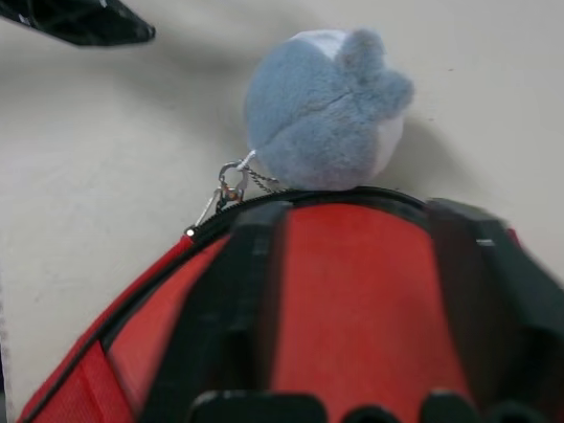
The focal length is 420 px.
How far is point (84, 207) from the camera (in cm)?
22.3
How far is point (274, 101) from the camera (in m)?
0.17
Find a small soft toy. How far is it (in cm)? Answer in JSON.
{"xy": [326, 104], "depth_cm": 16.1}
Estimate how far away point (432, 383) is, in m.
0.15
